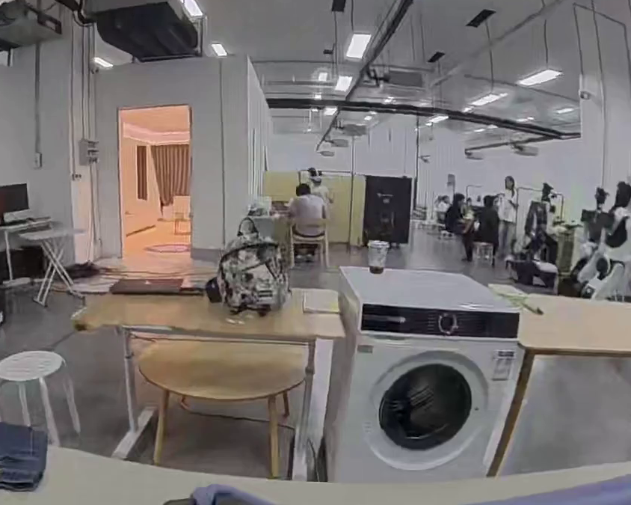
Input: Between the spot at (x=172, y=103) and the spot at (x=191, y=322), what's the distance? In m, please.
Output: It comes to 5.27 metres.
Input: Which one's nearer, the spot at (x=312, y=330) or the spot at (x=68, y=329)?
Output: It's the spot at (x=312, y=330).
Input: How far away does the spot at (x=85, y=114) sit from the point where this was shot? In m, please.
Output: 5.34 metres, roughly.
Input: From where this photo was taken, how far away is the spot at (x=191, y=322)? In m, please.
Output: Somewhere near 1.38 metres.
